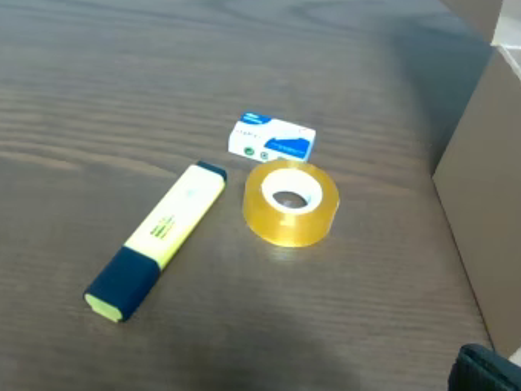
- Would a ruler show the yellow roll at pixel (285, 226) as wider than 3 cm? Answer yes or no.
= Yes
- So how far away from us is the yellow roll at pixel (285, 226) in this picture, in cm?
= 28.1
